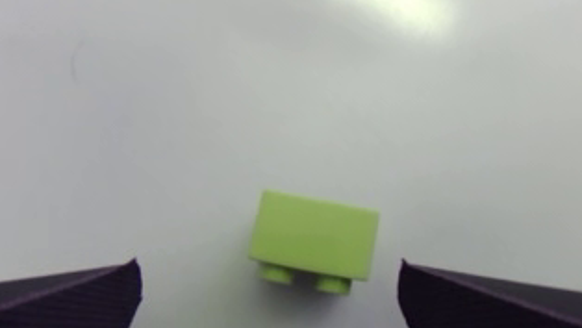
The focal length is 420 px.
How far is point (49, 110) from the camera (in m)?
0.158
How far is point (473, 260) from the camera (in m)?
0.133
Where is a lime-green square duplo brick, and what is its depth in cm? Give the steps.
Location: (312, 232)
Opposite edges: (255, 232), (371, 254)
Span in the image = √((371 − 255)² + (254 − 232)²) = 118 px
Actual span ≈ 3.1 cm
Distance = focal length × actual span ÷ span in the image = 420 × 3.1 ÷ 118 = 11.0 cm
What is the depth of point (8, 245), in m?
0.144
